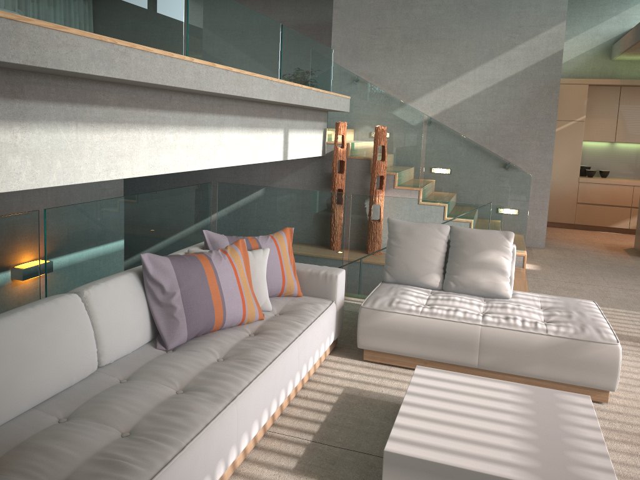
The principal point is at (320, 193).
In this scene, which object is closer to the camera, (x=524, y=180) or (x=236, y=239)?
(x=236, y=239)

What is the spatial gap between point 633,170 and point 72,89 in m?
9.65

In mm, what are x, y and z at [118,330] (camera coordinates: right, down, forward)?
(-989, 674, 2711)

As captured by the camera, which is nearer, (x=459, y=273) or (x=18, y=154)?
(x=18, y=154)

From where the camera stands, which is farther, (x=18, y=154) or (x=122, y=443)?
(x=18, y=154)

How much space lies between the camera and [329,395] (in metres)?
3.26

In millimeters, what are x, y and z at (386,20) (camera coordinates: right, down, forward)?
(990, -2577, 8212)

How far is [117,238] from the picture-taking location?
418cm

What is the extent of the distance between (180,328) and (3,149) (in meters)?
1.22

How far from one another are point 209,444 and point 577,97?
9.03 meters

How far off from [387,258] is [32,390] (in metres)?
2.67

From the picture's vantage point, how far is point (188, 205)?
5.09 metres

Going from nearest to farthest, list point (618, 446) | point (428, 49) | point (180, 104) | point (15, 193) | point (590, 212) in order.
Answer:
point (618, 446), point (180, 104), point (15, 193), point (428, 49), point (590, 212)

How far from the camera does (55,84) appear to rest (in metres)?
2.83

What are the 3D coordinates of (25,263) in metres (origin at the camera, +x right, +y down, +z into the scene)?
(-1.80, 0.43, 3.38)

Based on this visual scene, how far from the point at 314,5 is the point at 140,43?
8.53 metres

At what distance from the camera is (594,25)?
970cm

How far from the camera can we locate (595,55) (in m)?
9.75

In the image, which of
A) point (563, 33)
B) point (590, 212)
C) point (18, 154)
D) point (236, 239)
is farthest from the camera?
point (590, 212)

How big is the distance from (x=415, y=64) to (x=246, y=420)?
6.61 meters

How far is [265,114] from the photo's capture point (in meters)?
5.34

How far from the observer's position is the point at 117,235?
13.7 ft

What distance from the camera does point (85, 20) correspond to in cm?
288
